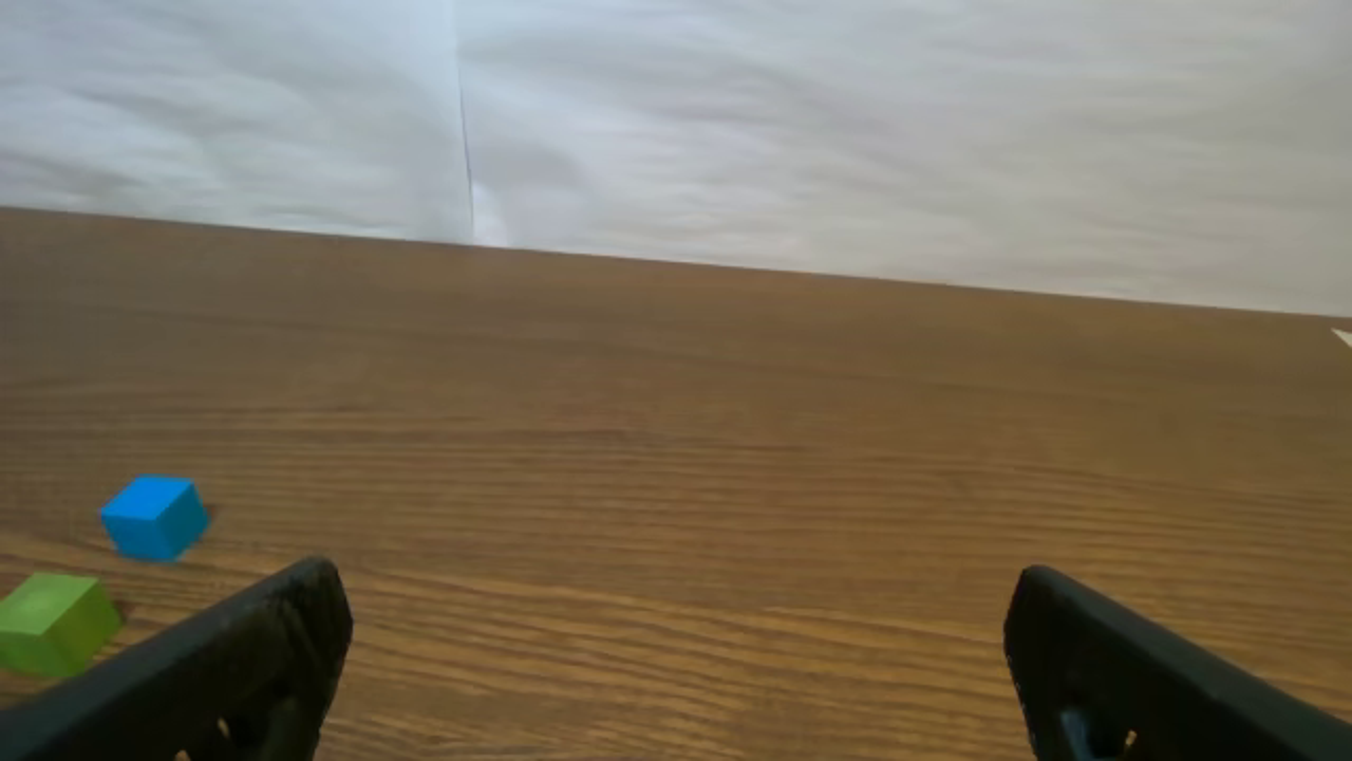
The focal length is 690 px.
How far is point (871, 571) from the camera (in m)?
0.33
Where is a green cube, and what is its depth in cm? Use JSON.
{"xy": [58, 614], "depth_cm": 25.6}
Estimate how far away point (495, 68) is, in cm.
56.2
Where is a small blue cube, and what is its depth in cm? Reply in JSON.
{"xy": [153, 514], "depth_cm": 30.6}
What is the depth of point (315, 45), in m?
0.56
